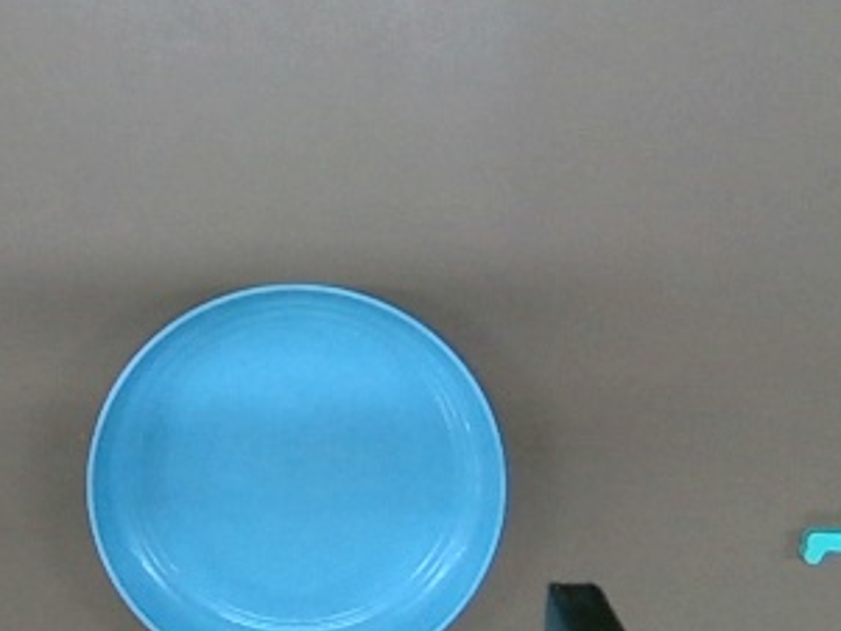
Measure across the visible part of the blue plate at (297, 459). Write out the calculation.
Actual size ≈ 19.7 cm
Edge pixels: (88, 485), (504, 485)
Apparent size = 504 - 88 = 416 px
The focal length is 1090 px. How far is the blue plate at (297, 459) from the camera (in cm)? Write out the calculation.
Depth = focal length × actual size / apparent size = 1090 × 19.7 / 416 = 51.6 cm
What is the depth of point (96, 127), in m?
0.518
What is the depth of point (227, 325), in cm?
52.1
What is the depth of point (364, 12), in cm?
51.1
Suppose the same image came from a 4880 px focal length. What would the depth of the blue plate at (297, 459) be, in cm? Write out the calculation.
Depth = focal length × actual size / apparent size = 4880 × 19.7 / 416 = 231.1 cm
